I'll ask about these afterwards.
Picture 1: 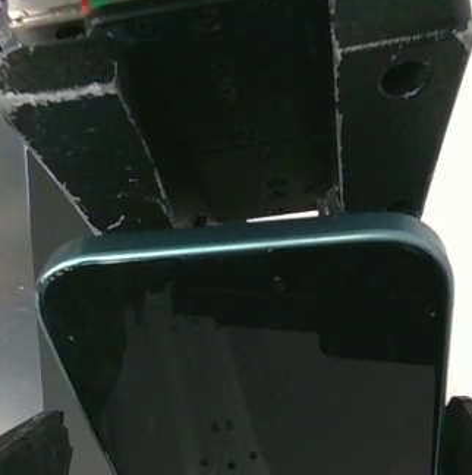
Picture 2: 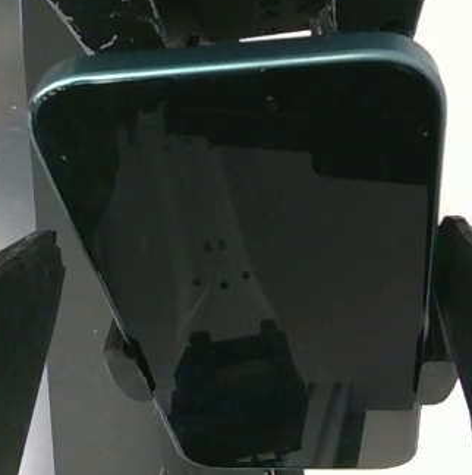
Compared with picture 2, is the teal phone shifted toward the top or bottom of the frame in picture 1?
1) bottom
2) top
1
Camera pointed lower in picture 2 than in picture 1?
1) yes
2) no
1
